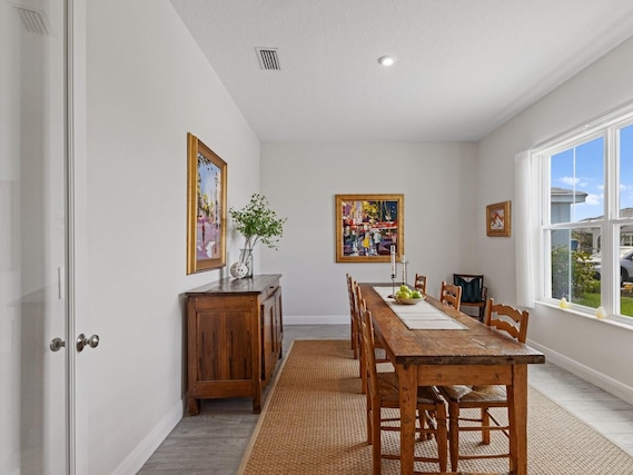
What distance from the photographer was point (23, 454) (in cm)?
117

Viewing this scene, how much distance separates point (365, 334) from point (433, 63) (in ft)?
8.64

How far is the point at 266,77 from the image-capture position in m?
3.68

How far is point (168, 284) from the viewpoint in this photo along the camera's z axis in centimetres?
256

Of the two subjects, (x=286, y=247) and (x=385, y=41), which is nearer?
(x=385, y=41)

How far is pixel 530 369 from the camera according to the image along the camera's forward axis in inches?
147

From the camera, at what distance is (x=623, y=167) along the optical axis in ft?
10.3

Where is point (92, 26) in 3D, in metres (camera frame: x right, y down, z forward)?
(-1.00, -0.95, 1.73)

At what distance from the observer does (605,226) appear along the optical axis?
3284mm

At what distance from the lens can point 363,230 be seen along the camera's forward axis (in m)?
5.98

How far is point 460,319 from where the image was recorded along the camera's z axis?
2441 mm

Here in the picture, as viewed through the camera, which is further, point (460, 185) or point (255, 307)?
point (460, 185)

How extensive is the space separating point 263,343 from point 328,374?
3.12ft

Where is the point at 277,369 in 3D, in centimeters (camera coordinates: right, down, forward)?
(-38, 131, 377)

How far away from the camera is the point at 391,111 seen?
4617 millimetres

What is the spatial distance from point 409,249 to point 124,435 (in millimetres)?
4753

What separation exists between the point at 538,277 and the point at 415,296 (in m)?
2.18

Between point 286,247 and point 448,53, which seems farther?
point 286,247

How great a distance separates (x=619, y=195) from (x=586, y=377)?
1.65m

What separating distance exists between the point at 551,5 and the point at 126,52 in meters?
2.71

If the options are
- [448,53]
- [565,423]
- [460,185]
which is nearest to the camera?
[565,423]

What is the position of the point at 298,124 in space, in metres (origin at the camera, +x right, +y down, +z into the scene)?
(-0.24, -1.52, 5.09)

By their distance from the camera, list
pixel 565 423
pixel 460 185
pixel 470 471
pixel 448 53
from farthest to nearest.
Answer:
1. pixel 460 185
2. pixel 448 53
3. pixel 565 423
4. pixel 470 471
